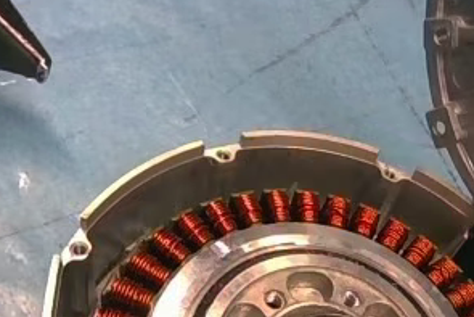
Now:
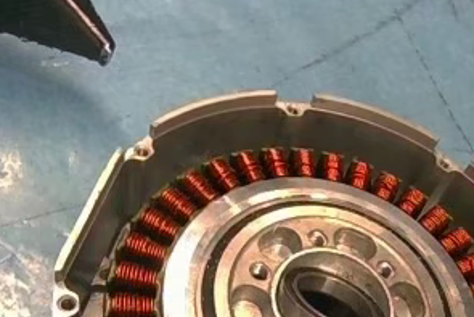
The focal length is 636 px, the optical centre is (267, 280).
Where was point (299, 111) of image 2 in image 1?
moved
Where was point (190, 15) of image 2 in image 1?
[139, 23]
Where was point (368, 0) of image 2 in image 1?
out of view
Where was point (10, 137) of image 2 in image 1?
out of view
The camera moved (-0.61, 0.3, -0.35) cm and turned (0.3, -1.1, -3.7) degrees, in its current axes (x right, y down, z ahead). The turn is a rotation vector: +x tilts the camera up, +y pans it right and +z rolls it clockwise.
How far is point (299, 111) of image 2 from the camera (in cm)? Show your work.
Same point in image 1: it moved, so can't triangulate
Depth by eye ~ 13.0 cm
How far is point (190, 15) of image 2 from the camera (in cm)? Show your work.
Same point in image 1: (139, 23)
Lens distortion: small
With the camera's turn undone = (139, 23) rotated by (-0.3, 1.1, 3.7) degrees = (169, 20)
Parallax in x = 169 - 190 = -21 px
Pixels from centre = 169 - 267 = -98 px
Depth = (focal length * move right - pixels from centre * move ahead) / parallax = (636 * (-0.61) - (-98) * (-0.35)) / (-21) = (-387.96 - 34.3) / (-21) = -422.26 / (-21) = 20.1 cm
